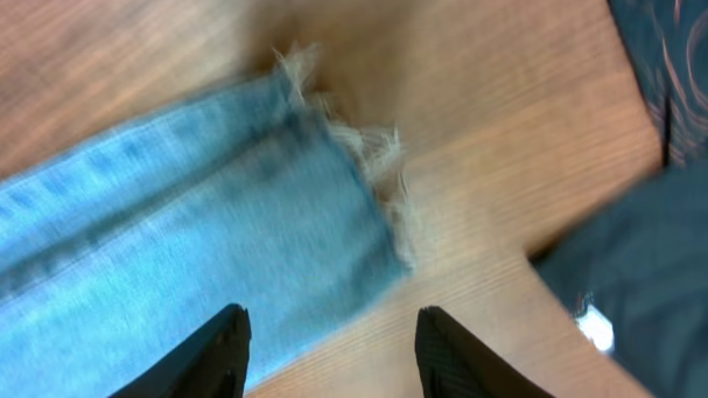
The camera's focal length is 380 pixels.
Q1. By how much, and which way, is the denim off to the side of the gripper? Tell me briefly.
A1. It comes to 0.061 m to the left.

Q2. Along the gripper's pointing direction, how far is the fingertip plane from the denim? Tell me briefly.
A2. Roughly 0.089 m ahead of the tips.

